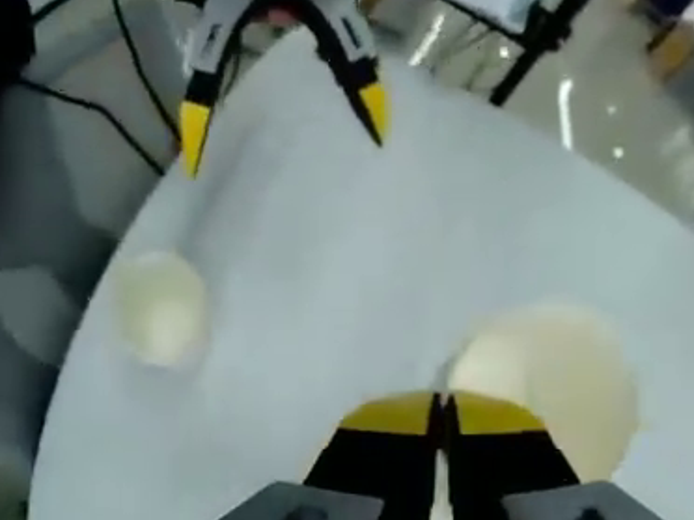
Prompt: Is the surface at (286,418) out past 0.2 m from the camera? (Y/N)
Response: Y.

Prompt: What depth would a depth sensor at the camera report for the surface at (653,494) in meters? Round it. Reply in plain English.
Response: I'd say 0.36 m.

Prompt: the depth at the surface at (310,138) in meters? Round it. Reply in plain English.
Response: 0.47 m.

